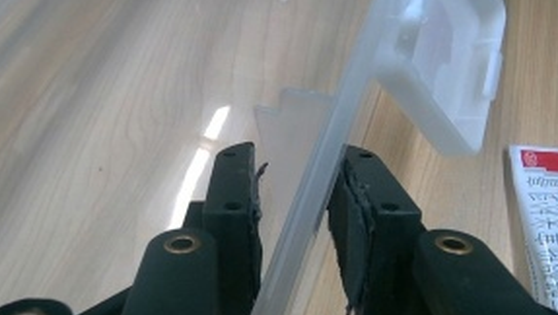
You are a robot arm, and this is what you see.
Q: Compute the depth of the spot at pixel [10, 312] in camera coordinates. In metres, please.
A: About 0.059 metres.
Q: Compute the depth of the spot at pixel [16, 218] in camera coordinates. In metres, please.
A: About 0.193 metres.
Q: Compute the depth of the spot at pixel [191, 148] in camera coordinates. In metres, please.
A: About 0.206 metres.
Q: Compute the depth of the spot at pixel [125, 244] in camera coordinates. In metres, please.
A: About 0.182 metres.
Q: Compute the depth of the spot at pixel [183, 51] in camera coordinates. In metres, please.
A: About 0.239 metres.
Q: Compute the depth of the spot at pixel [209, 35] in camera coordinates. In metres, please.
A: About 0.245 metres.
